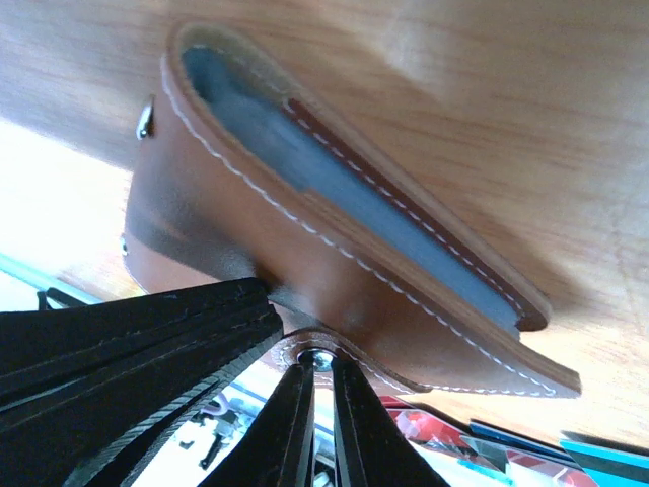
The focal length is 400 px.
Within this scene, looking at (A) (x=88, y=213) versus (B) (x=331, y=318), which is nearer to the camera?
(B) (x=331, y=318)

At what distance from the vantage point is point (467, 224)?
6.0 centimetres

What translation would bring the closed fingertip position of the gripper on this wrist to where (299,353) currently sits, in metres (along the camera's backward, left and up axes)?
(0.001, 0.006, 0.007)

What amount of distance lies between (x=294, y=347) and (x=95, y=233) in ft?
0.37

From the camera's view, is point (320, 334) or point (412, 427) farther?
point (412, 427)

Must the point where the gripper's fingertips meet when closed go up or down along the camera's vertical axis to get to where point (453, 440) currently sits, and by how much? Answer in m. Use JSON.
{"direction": "down", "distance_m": 0.057}

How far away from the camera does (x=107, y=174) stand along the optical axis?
0.343ft

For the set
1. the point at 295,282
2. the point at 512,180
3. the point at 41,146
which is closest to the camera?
the point at 512,180

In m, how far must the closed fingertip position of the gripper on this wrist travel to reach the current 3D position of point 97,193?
0.09

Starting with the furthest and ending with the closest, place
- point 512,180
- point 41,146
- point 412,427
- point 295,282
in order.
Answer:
point 412,427
point 41,146
point 295,282
point 512,180

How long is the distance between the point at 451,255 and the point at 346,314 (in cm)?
2.2

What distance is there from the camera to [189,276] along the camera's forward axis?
0.309 feet

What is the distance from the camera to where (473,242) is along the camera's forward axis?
60 mm

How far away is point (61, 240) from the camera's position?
0.20m

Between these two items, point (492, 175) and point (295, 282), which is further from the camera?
point (295, 282)

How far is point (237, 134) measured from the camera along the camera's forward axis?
0.05 meters

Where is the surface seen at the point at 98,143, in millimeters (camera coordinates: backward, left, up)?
(-92, 52, 23)

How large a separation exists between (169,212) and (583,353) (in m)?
0.08

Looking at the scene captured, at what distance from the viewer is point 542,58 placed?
3.7 cm

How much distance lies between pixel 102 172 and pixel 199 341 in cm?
6.3

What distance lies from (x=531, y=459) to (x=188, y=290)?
0.498ft

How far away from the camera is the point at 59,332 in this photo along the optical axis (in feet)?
0.20

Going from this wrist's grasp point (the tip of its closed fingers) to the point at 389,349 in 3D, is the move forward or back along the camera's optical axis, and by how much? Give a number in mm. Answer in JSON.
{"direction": "back", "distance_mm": 18}

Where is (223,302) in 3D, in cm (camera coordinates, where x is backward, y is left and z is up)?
(-7.4, 1.8, -1.2)

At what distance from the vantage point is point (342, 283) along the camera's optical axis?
0.07 meters

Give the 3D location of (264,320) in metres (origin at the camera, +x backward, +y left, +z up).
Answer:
(-0.077, 0.011, -0.015)
